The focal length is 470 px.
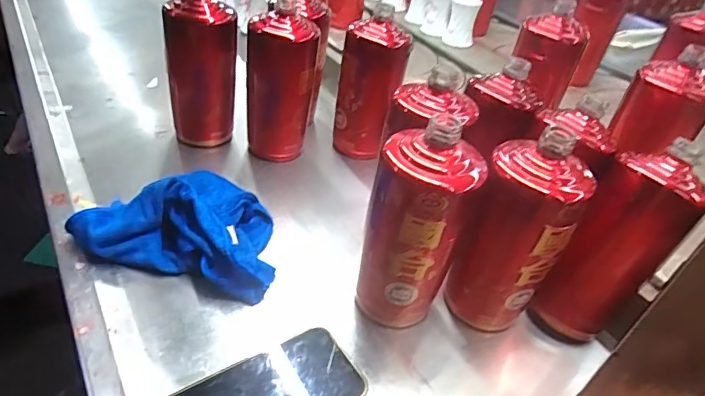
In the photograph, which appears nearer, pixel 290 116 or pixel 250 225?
pixel 250 225

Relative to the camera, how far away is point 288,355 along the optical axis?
38.8 centimetres

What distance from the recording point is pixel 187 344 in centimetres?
39.5

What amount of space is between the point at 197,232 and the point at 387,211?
0.616ft

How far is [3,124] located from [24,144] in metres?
0.41

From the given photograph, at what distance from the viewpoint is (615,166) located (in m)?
0.41

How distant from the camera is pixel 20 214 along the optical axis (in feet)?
3.82

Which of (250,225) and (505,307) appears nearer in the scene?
(505,307)

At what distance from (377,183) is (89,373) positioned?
10.45 inches

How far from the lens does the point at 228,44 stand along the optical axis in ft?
1.86

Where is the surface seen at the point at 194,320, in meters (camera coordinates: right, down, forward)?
(-0.139, 0.107, 0.412)

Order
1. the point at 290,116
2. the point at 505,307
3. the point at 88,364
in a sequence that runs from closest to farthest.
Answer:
1. the point at 88,364
2. the point at 505,307
3. the point at 290,116

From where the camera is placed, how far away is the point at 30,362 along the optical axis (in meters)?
1.01

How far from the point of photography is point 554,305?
47.5cm

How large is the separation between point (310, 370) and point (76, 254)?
24.9 centimetres

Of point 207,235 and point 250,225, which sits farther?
point 250,225

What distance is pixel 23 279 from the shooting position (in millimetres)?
1032

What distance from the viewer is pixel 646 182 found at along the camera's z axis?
394 millimetres

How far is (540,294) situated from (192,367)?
339 mm

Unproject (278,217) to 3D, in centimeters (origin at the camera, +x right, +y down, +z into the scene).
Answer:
(-8.6, 2.3, 54.6)

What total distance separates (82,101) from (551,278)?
1.40 metres

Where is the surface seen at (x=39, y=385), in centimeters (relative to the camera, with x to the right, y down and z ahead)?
(-66.0, 39.6, 99.2)

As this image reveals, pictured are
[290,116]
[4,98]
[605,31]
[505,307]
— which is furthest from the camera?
[4,98]
